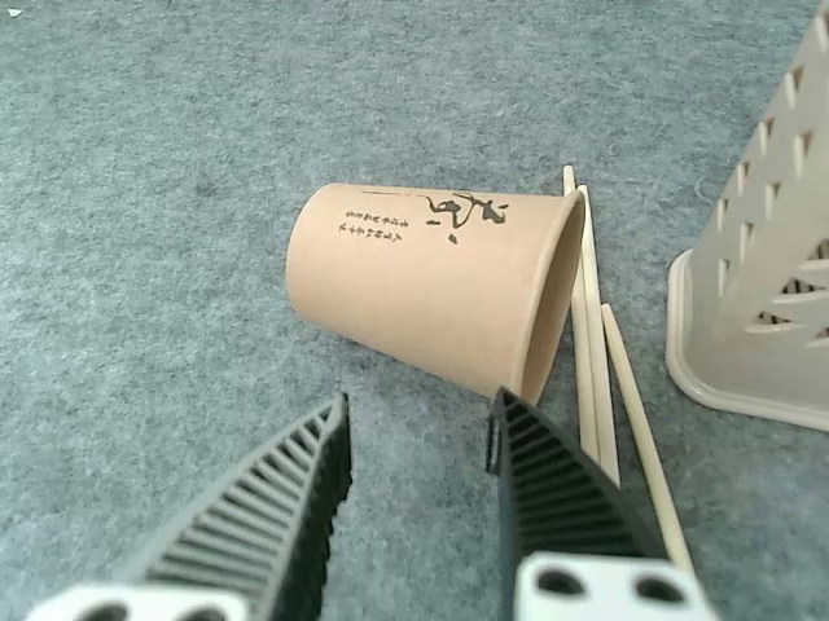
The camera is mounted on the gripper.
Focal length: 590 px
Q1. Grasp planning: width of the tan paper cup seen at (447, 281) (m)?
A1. Approx. 0.052 m

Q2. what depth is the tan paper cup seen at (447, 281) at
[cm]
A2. Approx. 15.5 cm

